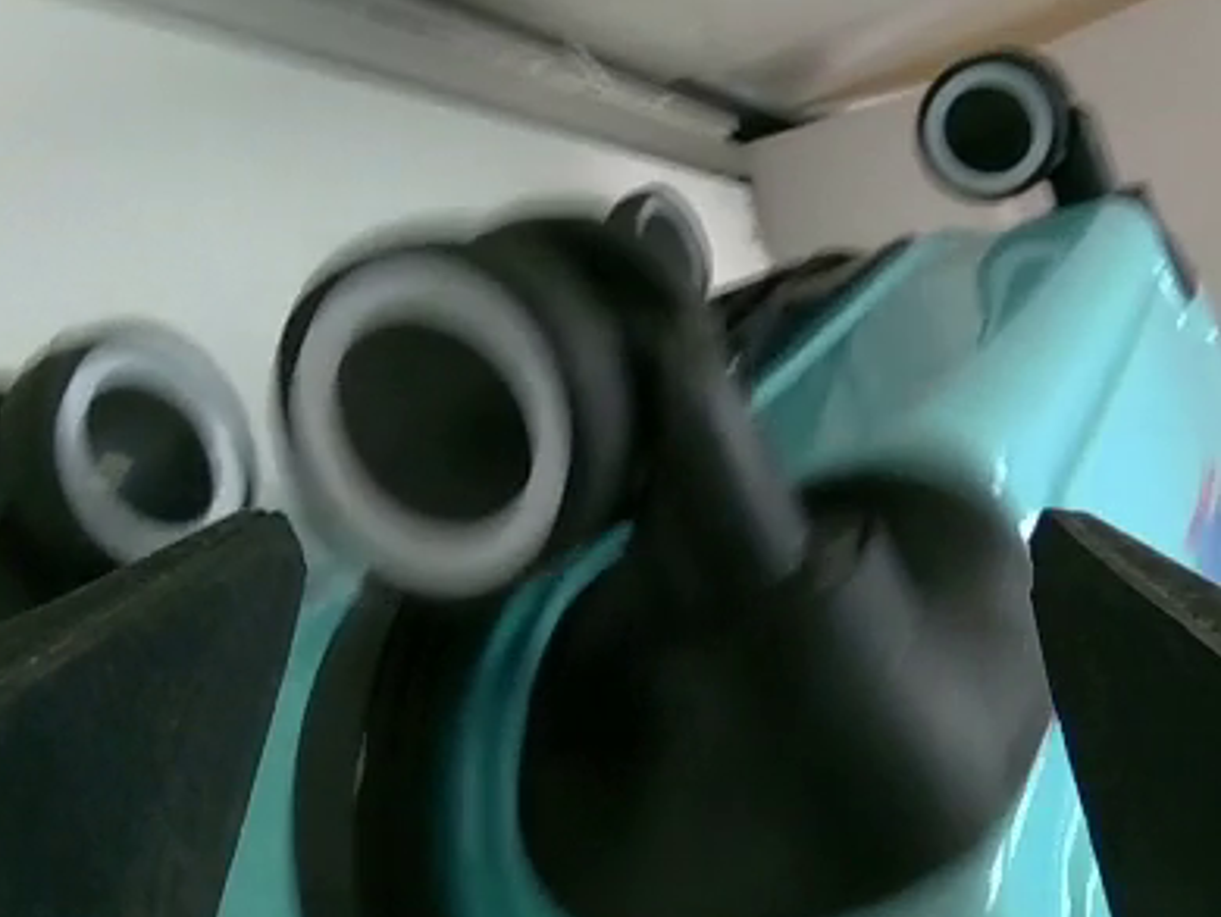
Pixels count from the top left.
If the only one of the teal shell and the wheel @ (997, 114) left unmoved is the one nearest the lens, is the teal shell left unmoved?
yes
If the arm drove the camera straight at either of the wheel or the teal shell at the same speed, which would leave less time to stop before impact?
the teal shell
